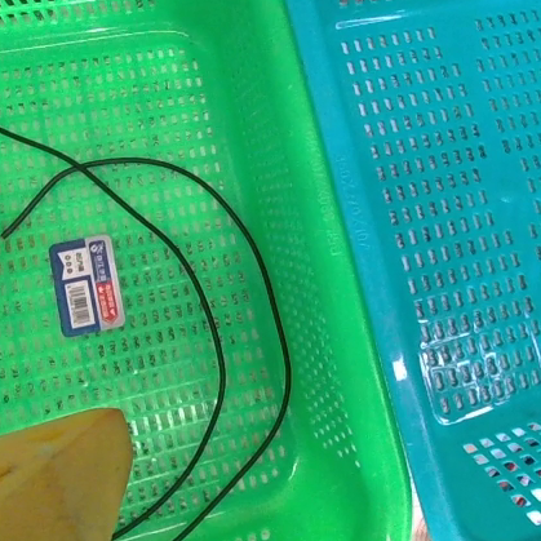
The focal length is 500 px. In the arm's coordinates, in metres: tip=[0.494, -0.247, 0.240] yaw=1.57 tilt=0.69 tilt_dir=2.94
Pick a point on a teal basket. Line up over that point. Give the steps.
Teal basket: at (528, 94)
Going straight down, the gripper lands at: (290, 381)
Gap right in the image ≈ 0.166 m
Gap up in the image ≈ 0.190 m
Image right, in the arm's axes = (cos(yaw), sin(yaw)) = (cos(1.57), sin(1.57)) = (0.001, 1.000)
Image up, in the arm's axes = (-sin(yaw), cos(yaw)) = (-1.000, 0.001)
Move = gap right × image right + gap up × image up = 0.166 × (0.001, 1.000) + 0.190 × (-1.000, 0.001) = (-0.190, 0.166) m
New position = tip + move = (0.494, -0.247) + (-0.190, 0.166) = (0.304, -0.081) m
Distance to move = √((-0.190)² + 0.166²) = 0.252 m
Lined up before moving (within 0.02 m)? 0.252 ≥ 0.02, so no
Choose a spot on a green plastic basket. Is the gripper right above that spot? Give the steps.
Green plastic basket: at (103, 44)
Going straight down, the gripper lands at: (290, 381)
Gap right in the image ≈ -0.117 m
Gap up in the image ≈ 0.206 m
Image right, in the arm's axes = (cos(yaw), sin(yaw)) = (cos(1.57), sin(1.57)) = (0.001, 1.000)
Image up, in the arm's axes = (-sin(yaw), cos(yaw)) = (-1.000, 0.001)
Move = gap right × image right + gap up × image up = -0.117 × (0.001, 1.000) + 0.206 × (-1.000, 0.001) = (-0.206, -0.117) m
New position = tip + move = (0.494, -0.247) + (-0.206, -0.117) = (0.288, -0.364) m
Distance to move = √((-0.206)² + (-0.117)²) = 0.237 m
Lined up (within 0.02 m)? 0.237 ≥ 0.02, so no
